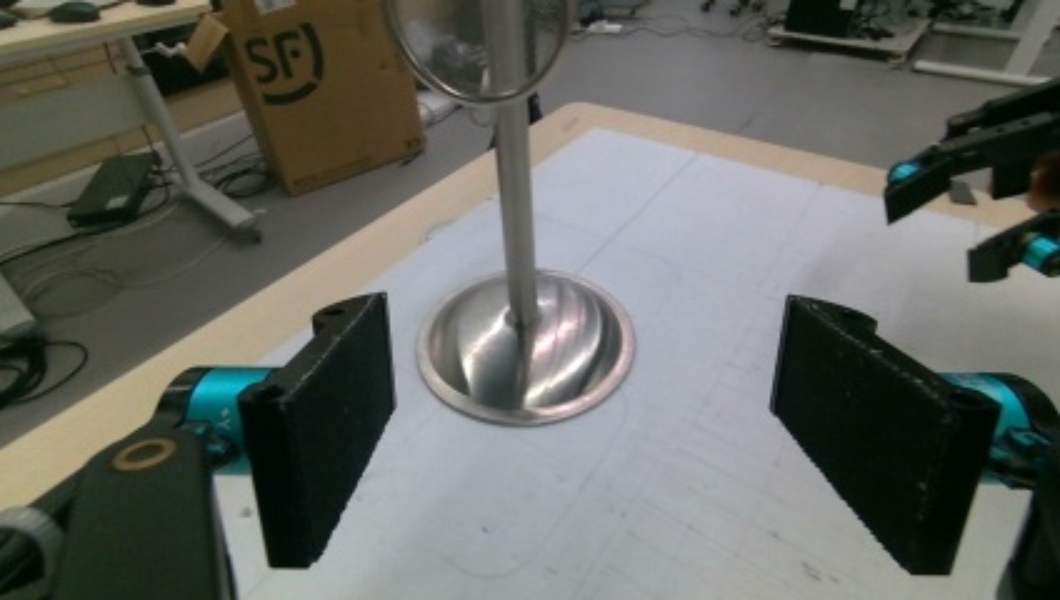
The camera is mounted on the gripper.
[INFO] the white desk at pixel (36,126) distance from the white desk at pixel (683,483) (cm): 185.5
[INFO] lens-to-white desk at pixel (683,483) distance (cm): 29.2
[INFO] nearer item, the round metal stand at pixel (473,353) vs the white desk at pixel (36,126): round metal stand
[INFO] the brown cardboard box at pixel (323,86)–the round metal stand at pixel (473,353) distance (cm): 161.4
